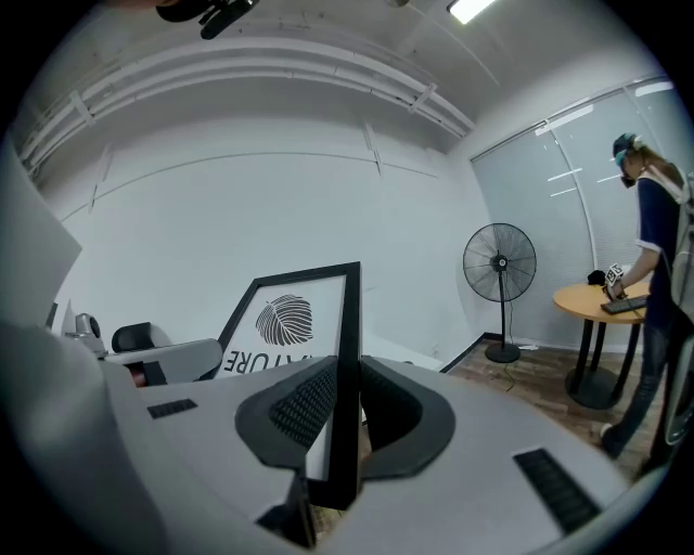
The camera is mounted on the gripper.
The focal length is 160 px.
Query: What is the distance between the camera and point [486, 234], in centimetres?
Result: around 134.7 cm
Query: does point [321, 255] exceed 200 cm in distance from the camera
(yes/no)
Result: no
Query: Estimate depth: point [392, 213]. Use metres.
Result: around 1.312 m
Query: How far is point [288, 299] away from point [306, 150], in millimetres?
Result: around 1365 mm
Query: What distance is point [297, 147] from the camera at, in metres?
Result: around 1.026 m
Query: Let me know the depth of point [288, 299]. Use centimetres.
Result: around 15.5 cm
